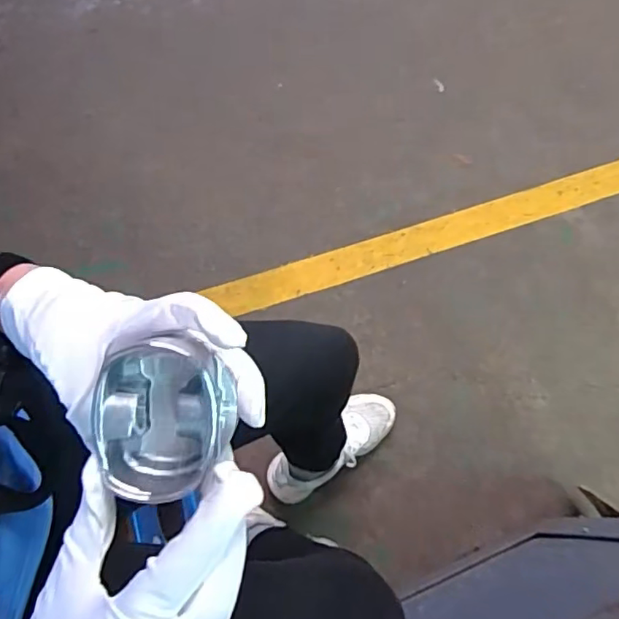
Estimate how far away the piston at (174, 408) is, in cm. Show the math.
Opposite edges: (164, 336), (164, 504)
Actual size ≈ 8.8 cm
Apparent size = 504 - 336 = 168 px
Focal length ≈ 560 px
Depth = focal length * actual size / apparent size = 560 * 8.8 / 168 = 29.3 cm
